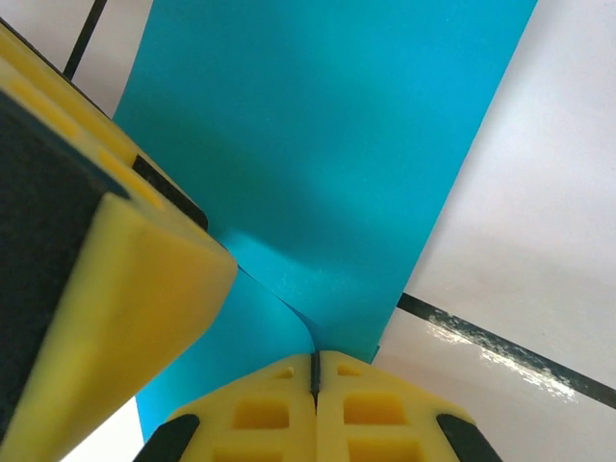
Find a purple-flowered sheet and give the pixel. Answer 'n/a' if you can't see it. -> n/a
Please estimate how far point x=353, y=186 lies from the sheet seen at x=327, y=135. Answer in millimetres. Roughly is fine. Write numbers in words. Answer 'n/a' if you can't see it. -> Fifteen millimetres.
